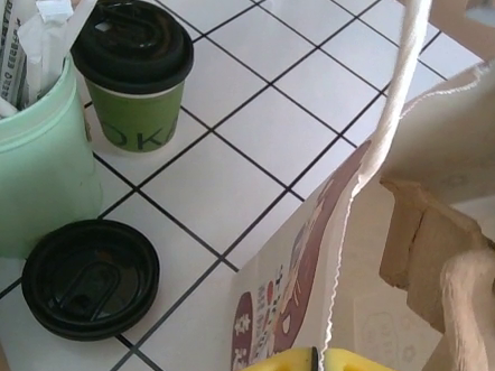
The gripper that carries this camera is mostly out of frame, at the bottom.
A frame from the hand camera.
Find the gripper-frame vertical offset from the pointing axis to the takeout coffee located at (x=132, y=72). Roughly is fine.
Up: 20 mm.
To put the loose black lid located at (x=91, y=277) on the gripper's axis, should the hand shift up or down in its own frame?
Down.
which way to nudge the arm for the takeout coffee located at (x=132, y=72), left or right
Left.
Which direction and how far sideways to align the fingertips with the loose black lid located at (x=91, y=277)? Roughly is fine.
Left: 167 mm.
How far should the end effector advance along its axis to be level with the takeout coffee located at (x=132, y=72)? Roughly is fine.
254 mm.
